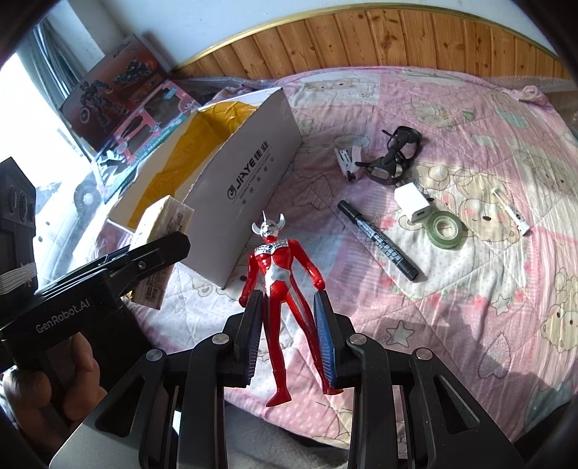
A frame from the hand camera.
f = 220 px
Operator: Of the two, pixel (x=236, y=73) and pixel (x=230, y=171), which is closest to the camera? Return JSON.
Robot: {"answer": "pixel (x=230, y=171)"}
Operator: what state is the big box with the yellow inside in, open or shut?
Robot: the big box is open, with its yellow inside showing.
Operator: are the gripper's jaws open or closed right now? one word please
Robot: open
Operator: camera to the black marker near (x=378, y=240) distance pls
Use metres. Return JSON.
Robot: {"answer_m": 0.238}
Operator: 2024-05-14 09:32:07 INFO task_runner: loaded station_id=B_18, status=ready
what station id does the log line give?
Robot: the station id in the log is B_18.
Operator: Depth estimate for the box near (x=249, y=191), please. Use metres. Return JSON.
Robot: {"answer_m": 0.298}
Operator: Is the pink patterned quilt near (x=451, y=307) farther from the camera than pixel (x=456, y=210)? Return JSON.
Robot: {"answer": false}
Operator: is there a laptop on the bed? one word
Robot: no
